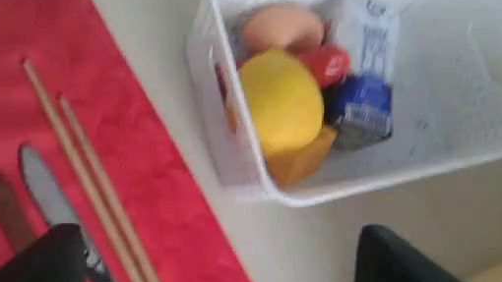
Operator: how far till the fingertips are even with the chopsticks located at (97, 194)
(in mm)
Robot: Still 155 mm.
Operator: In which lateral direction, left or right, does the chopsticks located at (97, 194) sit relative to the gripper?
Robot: It's left for the chopsticks located at (97, 194).
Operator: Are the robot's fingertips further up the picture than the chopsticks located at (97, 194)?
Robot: Nope.
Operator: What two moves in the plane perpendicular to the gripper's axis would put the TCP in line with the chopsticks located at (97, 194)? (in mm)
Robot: It's 71 mm to the left and 65 mm down in the gripper's frame.
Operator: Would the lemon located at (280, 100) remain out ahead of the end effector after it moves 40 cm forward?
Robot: Nope
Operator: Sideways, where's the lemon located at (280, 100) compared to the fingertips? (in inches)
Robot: Close to 1.3 in to the right.
